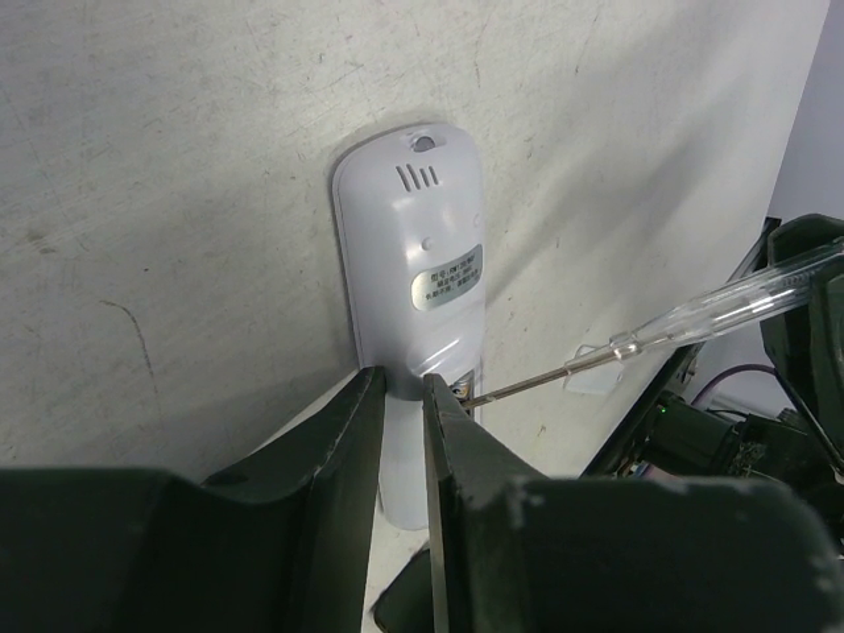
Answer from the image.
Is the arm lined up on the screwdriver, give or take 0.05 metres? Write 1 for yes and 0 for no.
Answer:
0
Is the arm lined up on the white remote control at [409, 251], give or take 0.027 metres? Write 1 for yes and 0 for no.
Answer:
0
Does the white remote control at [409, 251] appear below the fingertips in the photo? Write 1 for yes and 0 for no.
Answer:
0.
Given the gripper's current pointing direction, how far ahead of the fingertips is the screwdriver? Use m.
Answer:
0.018 metres.
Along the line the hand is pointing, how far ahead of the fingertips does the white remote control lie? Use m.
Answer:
0.013 metres.
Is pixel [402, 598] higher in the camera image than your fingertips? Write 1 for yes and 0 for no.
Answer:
0.
